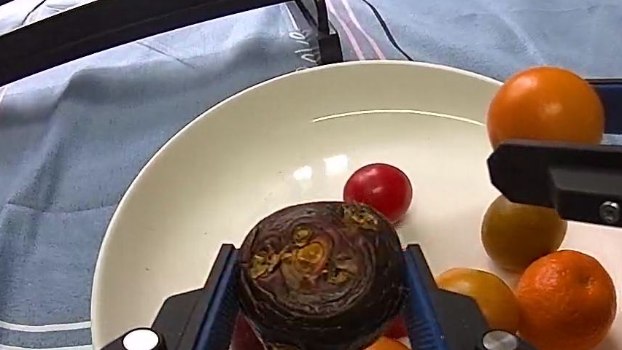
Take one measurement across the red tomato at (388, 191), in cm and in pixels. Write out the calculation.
Real size ~ 3.0 cm
Edge pixels: (351, 174), (410, 202)
Apparent size = sqrt((410 - 351)**2 + (202 - 174)**2) = 65 px
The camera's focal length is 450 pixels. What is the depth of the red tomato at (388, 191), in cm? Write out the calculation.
Depth = focal length * real size / apparent size = 450 * 3.0 / 65 = 20.8 cm
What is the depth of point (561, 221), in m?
0.17
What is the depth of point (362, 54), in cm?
33.4
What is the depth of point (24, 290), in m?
0.20
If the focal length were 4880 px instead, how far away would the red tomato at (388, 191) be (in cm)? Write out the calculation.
Depth = focal length * real size / apparent size = 4880 * 3.0 / 65 = 225.2 cm
